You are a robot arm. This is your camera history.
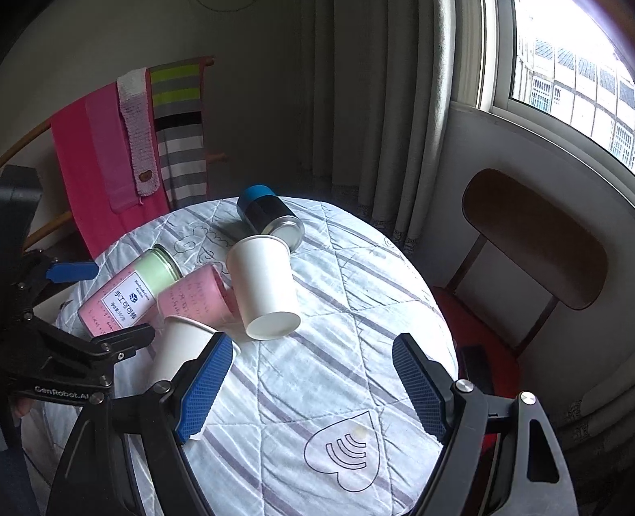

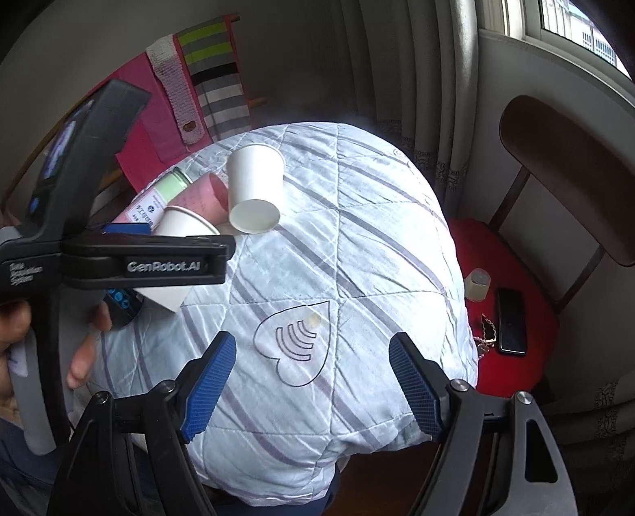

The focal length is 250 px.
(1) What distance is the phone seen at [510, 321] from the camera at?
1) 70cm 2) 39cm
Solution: 2
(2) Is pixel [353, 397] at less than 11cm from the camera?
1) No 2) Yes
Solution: 1
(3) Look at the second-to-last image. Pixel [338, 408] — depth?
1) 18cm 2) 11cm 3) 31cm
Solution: 1
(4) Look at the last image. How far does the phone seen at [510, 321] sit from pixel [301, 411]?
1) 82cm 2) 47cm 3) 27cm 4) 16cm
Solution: 2
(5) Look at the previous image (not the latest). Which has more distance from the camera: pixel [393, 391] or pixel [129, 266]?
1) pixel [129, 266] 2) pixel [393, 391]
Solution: 1
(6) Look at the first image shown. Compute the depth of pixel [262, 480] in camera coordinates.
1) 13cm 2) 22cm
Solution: 1
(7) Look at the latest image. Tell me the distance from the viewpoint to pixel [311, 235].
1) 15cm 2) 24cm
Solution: 2
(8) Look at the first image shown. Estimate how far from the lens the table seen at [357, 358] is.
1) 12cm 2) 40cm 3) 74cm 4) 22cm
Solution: 4
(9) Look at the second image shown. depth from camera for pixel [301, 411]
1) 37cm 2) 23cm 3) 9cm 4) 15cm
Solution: 4
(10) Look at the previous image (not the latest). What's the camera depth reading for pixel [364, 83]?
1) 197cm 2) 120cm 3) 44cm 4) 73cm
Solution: 4
